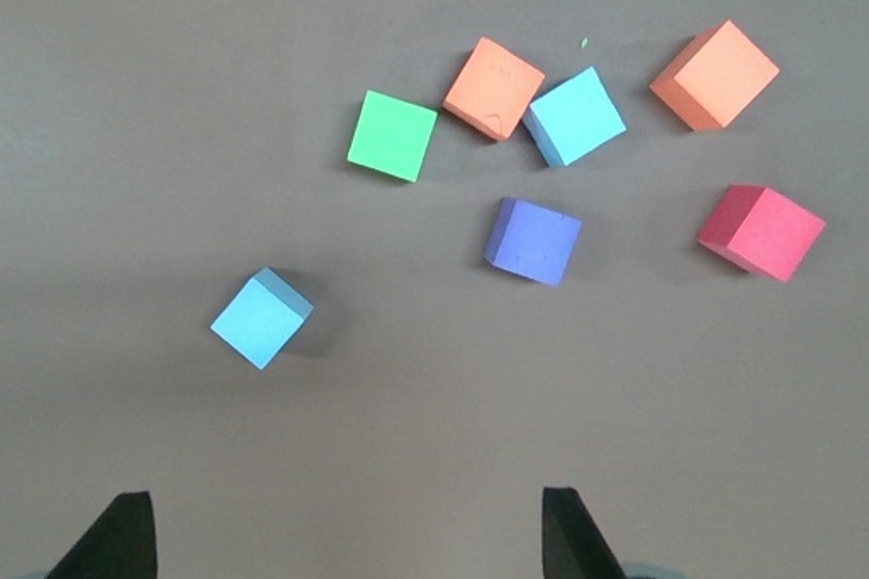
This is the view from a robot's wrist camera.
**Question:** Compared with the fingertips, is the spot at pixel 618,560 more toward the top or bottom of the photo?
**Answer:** bottom

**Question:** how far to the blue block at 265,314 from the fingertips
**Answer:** 40.7 centimetres

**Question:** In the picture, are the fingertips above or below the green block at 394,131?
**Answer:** below

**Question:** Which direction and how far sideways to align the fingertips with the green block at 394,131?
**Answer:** right by 1.6 centimetres

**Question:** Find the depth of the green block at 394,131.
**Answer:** 54.1 centimetres

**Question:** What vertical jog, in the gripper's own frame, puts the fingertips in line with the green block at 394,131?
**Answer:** up by 12.3 centimetres

